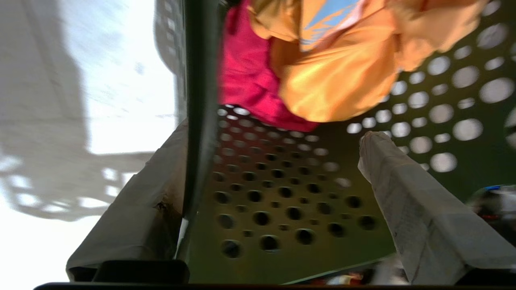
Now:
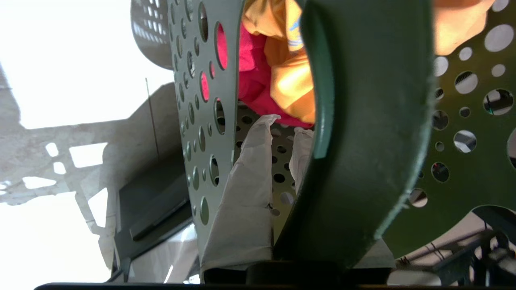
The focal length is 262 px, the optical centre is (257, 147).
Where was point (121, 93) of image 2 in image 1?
[172, 124]
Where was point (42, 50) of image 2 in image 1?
[111, 82]
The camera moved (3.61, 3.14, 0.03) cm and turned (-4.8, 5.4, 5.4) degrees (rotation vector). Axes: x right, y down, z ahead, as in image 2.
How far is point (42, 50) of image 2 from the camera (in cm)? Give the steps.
Match in image 1: (111, 82)
Lens distortion: small
With the camera's turn undone = (111, 82) rotated by (4.8, -5.4, -5.4) degrees = (66, 70)
Parallax in x = 66 − 42 = 24 px
Pixels from centre = 66 − 257 = -191 px
Depth = (focal length × move right − pixels from centre × move ahead) ÷ parallax = (262 × 3.61 − (-191) × 0.03) ÷ 24 = (945.82 − (-5.73)) ÷ 24 = 951.55 ÷ 24 = 39.6 cm
